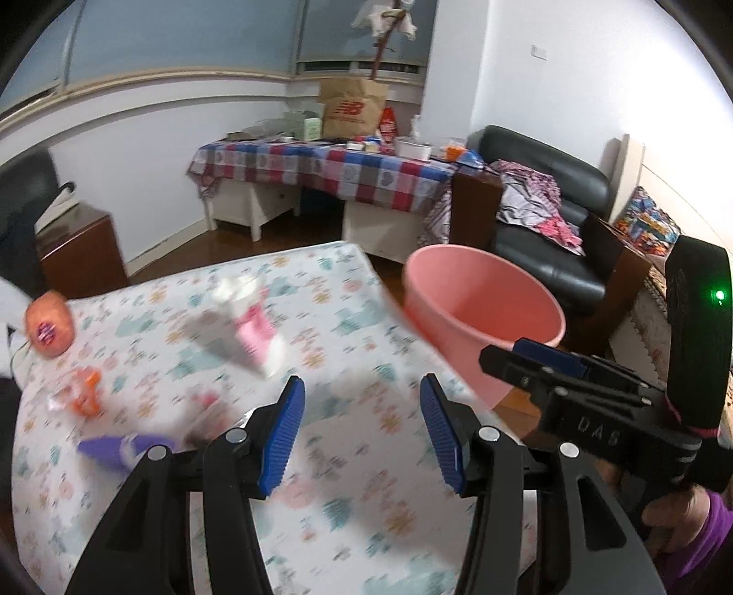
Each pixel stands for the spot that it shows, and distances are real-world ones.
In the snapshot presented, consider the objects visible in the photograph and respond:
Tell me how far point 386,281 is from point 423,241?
0.266m

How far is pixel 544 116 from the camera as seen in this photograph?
3.480ft

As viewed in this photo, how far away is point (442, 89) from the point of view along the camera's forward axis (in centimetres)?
113.0

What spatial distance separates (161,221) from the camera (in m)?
1.152

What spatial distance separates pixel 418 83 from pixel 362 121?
0.506 m

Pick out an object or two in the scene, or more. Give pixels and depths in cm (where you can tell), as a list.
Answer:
- orange wrapper (84, 394)
- apple (48, 327)
- floral tablecloth (348, 513): 15.9 cm
- pink bucket (480, 311): 45.5 cm
- purple wrapper (119, 451)

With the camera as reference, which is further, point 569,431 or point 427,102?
point 427,102

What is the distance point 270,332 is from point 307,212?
1.655 m

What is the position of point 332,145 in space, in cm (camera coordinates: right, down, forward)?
(-14.3, -73.3, 109.4)

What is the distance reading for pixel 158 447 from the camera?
0.062 meters

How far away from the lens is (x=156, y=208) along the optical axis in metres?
1.090

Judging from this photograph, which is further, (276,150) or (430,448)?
(276,150)

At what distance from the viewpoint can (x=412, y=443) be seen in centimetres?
20.8

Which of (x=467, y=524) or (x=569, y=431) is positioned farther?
(x=467, y=524)

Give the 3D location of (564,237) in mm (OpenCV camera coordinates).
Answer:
(858, -318, 965)

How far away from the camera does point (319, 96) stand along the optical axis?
3.900ft

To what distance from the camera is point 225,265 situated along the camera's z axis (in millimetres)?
344

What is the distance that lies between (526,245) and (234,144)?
138.9 centimetres
